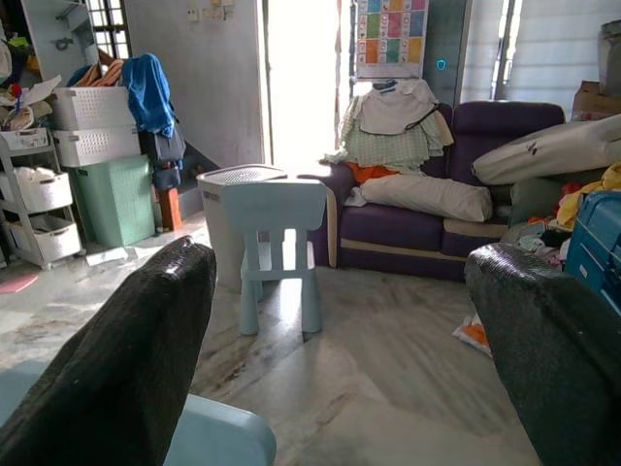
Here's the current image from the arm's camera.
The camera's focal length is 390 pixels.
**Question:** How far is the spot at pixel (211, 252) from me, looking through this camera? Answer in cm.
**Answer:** 9.9

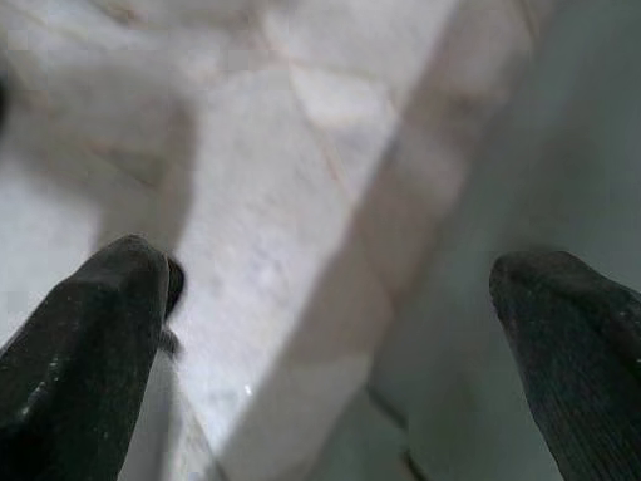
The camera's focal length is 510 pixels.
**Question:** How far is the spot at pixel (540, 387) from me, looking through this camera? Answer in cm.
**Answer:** 9.5

